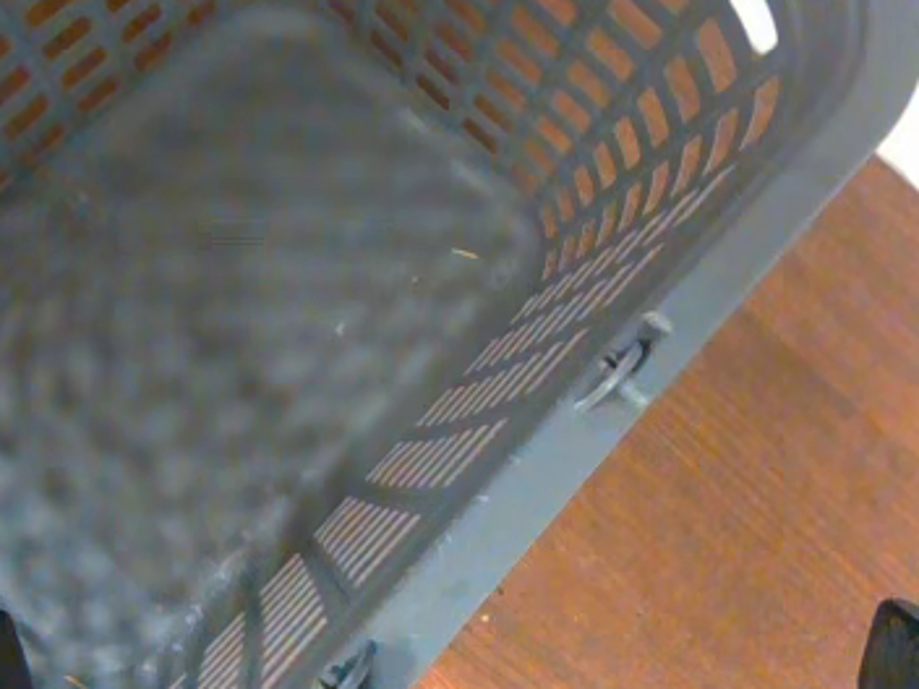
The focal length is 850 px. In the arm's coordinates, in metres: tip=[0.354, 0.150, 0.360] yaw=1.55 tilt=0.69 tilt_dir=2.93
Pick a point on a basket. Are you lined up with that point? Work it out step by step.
Basket: at (191, 207)
Where the gripper would land if lowered vertically: (379, 601)
Gap right in the image ~ -0.088 m
Gap up in the image ~ 0.189 m
Image right, in the arm's axes = (cos(yaw), sin(yaw)) = (cos(1.55), sin(1.55)) = (0.021, 1.000)
Image up, in the arm's axes = (-sin(yaw), cos(yaw)) = (-1.000, 0.021)
Move = gap right * image right + gap up * image up = -0.088 * (0.021, 1.000) + 0.189 * (-1.000, 0.021) = (-0.191, -0.084) m
Goal = tip + move = (0.354, 0.150) + (-0.191, -0.084) = (0.163, 0.066) m
Length of the move = sqrt((-0.191)**2 + (-0.084)**2) = 0.209 m
Lined up (within 0.02 m)? 0.209 >= 0.02, so no
